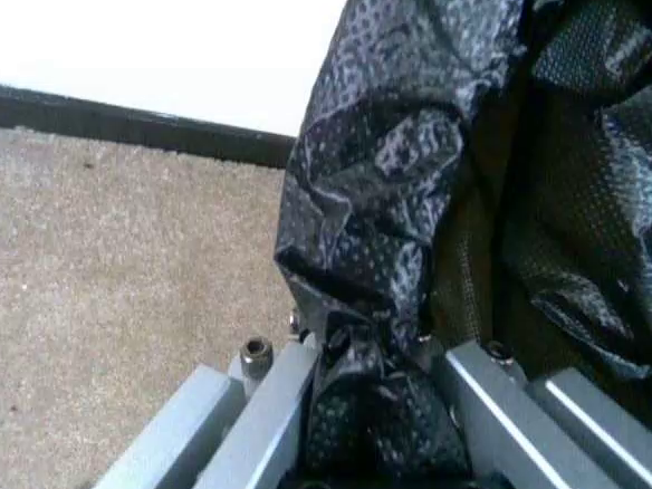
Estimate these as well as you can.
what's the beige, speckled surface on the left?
looks like carpet
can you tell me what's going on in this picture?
a gripper with grey metal fingers is at a crumpled black plastic bag, above a beige carpet next to a white wall.
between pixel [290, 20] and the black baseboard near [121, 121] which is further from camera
black baseboard near [121, 121]
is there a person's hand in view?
no, there isn't
